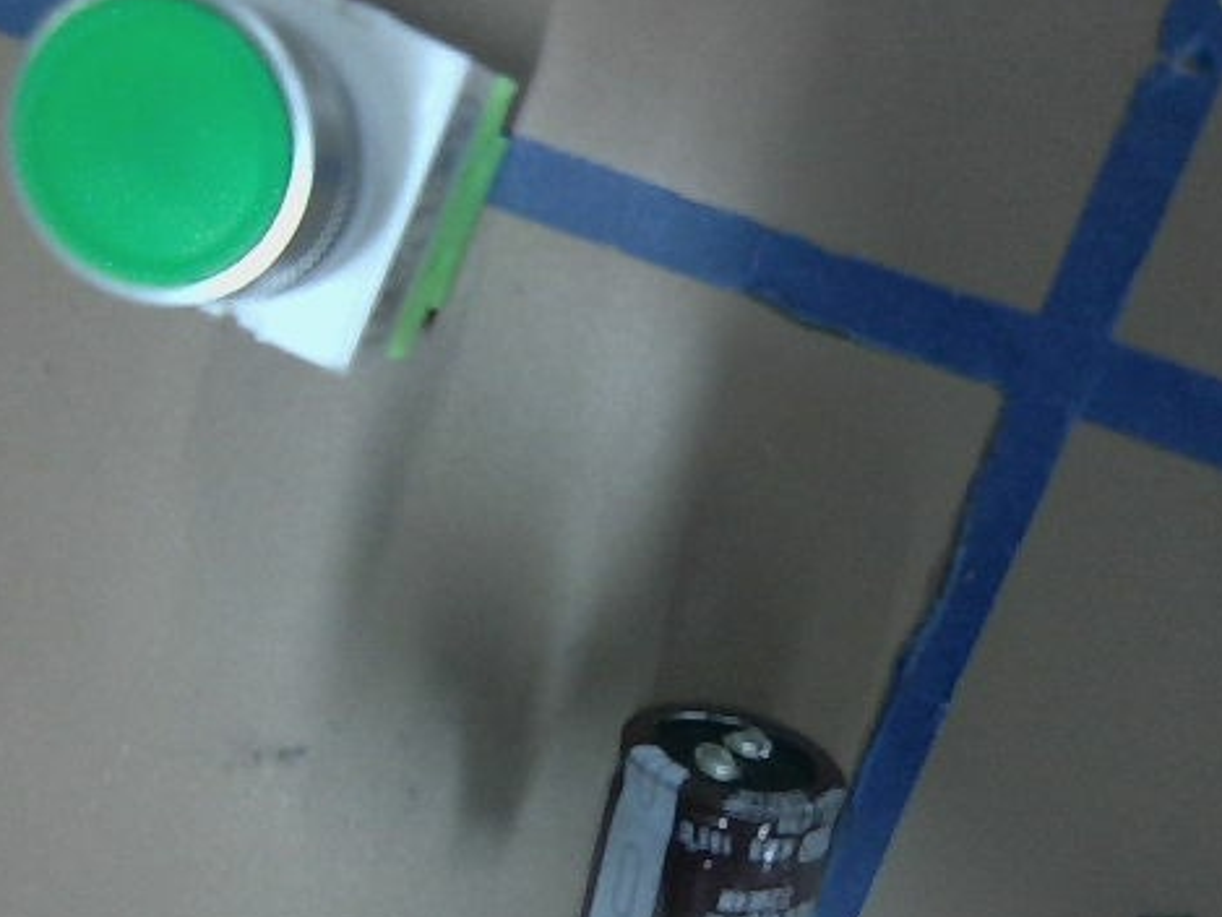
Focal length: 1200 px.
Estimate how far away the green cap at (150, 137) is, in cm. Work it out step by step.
True size ≈ 2.4 cm
Opposite edges: (17, 93), (287, 182)
Size in pixels = √((287 − 17)² + (182 − 93)²) = 284 px
Distance from the camera = focal length × true size ÷ size in pixels = 1200 × 2.4 ÷ 284 = 10.1 cm
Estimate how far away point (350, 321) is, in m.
0.130
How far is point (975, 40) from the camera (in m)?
0.152
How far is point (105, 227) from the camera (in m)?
0.103
